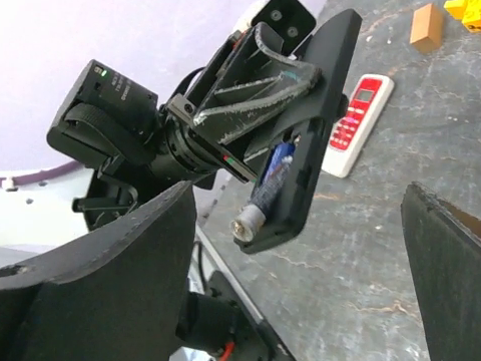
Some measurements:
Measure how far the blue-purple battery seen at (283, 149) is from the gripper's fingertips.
1.7 in

